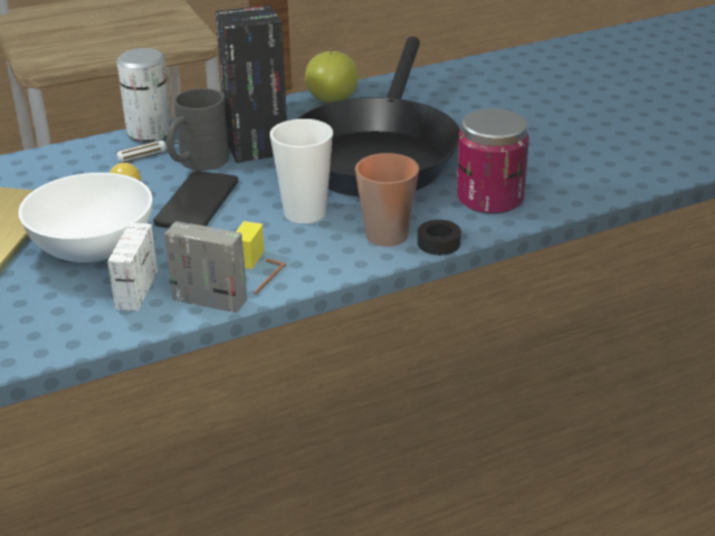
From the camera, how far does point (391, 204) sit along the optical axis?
1354mm

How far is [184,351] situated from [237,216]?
255 millimetres

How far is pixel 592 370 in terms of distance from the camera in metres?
2.231

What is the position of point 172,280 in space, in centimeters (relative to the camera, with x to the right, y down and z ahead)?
(-20.9, 1.5, 128.8)

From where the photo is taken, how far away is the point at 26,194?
1491mm

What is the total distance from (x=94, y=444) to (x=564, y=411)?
872 mm

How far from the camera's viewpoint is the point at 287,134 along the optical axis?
1.436 meters

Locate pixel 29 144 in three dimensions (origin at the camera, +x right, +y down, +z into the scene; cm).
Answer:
(-80.7, -30.4, 280.4)

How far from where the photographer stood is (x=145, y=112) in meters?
1.605

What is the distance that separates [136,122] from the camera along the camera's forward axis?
1.615 meters

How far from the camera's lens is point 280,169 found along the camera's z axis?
140.6cm

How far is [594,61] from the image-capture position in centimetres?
186.1

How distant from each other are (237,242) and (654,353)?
4.182ft

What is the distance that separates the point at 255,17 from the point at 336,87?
0.747 ft

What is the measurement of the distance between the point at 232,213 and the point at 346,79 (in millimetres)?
346

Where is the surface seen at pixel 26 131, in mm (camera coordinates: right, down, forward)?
(-809, -334, 2783)

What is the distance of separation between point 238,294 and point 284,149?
8.19 inches

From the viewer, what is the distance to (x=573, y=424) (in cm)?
209.7
